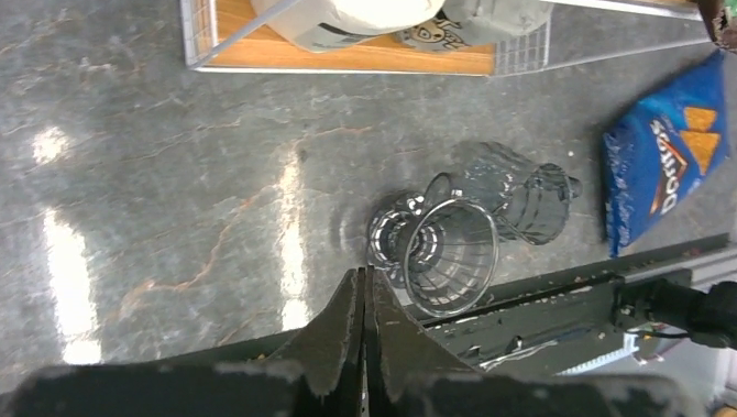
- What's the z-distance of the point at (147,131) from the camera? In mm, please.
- Approximately 352 mm.
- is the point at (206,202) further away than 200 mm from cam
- Yes.
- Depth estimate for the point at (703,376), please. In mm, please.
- Approximately 859 mm.
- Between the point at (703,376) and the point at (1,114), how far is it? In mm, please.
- Approximately 1085 mm.
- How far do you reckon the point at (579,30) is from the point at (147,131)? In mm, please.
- Approximately 489 mm.
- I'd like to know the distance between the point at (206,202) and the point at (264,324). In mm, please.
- Approximately 120 mm.
